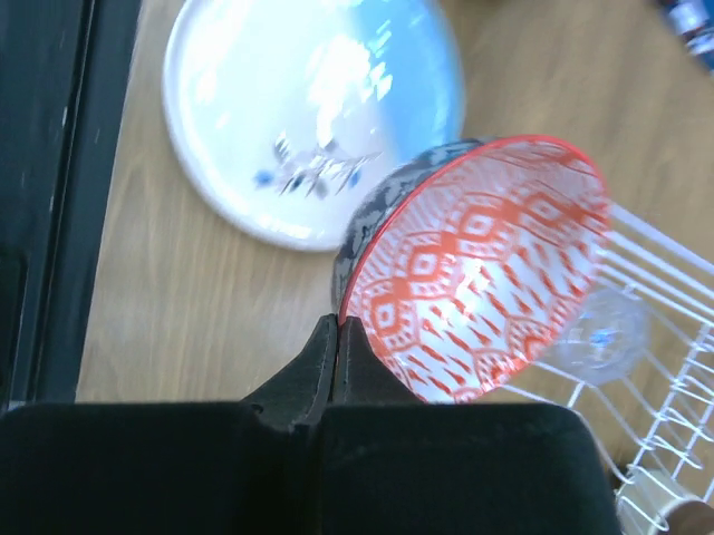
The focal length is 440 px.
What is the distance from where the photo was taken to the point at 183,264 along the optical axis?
1.065 ft

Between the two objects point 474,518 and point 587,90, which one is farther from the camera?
point 587,90

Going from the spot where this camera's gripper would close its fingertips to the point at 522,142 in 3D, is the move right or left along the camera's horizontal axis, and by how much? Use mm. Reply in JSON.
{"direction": "right", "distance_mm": 58}

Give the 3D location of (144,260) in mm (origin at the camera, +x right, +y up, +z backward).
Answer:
(-157, 7, -317)

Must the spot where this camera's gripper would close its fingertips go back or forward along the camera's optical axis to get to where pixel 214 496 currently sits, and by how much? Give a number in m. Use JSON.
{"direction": "back", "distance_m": 0.115}

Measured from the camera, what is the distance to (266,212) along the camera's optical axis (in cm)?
31.6

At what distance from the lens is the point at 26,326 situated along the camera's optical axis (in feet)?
1.004

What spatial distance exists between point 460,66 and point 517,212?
226mm

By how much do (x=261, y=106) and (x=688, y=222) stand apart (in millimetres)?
427

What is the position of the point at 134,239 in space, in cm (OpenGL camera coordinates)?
(-16.3, 2.2, -31.3)

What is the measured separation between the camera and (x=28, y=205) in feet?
0.964

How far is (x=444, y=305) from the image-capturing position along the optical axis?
191 mm

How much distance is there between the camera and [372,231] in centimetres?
13.4

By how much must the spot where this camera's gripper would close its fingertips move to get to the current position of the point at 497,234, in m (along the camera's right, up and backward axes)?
(0.063, 0.034, -0.035)

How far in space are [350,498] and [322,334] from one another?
0.096 metres

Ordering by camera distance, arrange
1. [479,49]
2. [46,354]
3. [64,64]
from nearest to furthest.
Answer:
[64,64] < [46,354] < [479,49]

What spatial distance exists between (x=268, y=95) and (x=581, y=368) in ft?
0.947

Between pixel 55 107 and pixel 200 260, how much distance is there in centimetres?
13.6

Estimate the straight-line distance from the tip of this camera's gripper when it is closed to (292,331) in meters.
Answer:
0.212

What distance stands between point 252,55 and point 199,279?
165mm

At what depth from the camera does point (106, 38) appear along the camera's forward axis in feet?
0.949

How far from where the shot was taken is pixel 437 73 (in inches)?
12.91

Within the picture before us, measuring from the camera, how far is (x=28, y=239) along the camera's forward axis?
297 mm

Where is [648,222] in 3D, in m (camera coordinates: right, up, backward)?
(0.282, 0.047, -0.424)

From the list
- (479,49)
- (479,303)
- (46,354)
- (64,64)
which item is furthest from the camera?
(479,49)

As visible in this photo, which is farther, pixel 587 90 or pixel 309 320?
pixel 587 90
